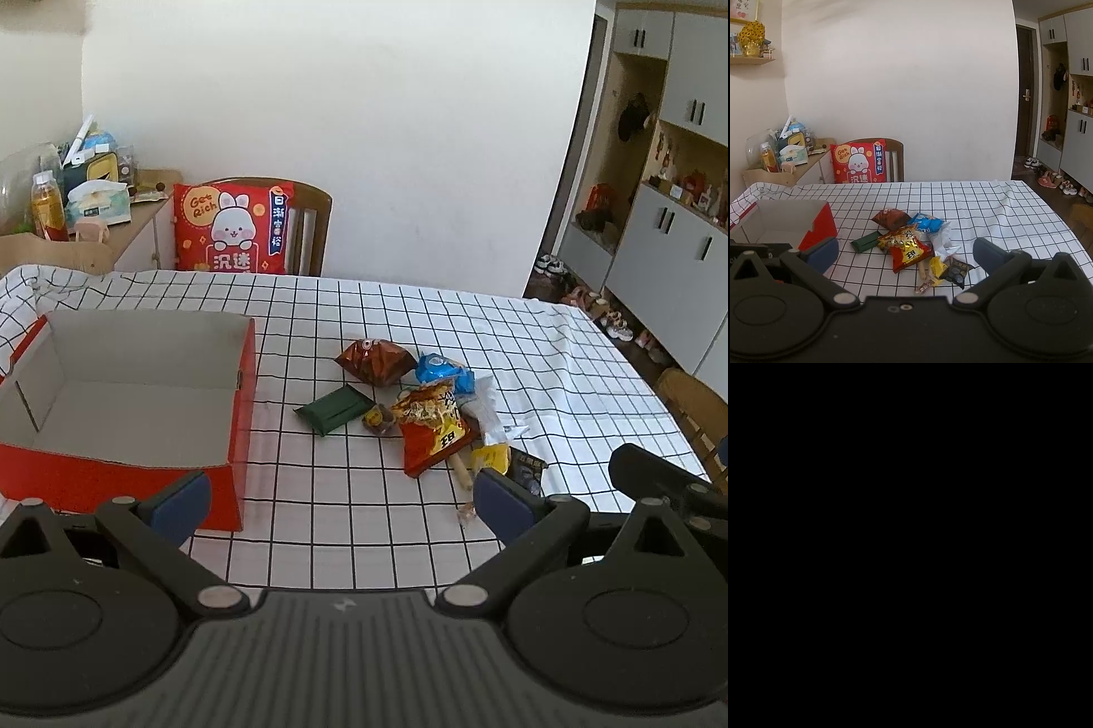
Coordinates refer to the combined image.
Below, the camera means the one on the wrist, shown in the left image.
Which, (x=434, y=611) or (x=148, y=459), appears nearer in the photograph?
(x=434, y=611)

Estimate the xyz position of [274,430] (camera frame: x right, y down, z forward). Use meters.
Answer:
(-0.104, 0.076, 0.473)

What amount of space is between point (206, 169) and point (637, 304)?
8.227 ft

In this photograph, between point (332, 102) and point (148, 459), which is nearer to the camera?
point (148, 459)

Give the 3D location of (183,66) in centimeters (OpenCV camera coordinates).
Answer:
(-51.5, -88.5, 91.9)

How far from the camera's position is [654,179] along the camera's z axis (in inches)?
79.42

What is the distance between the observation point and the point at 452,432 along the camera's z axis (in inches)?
17.52

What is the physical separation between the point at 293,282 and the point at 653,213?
2.446 metres

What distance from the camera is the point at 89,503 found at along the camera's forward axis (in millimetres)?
311

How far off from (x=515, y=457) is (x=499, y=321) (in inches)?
13.77

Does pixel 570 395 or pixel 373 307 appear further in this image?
pixel 373 307

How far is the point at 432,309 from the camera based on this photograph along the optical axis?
0.738m

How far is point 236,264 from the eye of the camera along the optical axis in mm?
1171

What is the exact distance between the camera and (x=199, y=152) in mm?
1108

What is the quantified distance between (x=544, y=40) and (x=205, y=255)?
129.8 centimetres

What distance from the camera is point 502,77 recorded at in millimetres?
1051

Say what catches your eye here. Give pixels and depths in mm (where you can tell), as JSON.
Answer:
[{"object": "checked tablecloth", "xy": [432, 303], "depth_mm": 758}, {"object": "red-orange chip bag", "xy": [432, 425], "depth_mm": 438}, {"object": "brown bag", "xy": [376, 362], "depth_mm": 531}, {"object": "blue packet", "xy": [444, 373]}, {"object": "red rabbit cushion", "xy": [234, 229], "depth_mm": 1129}, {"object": "dark green pack", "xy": [334, 409], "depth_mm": 497}]

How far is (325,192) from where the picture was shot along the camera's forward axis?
118.1cm
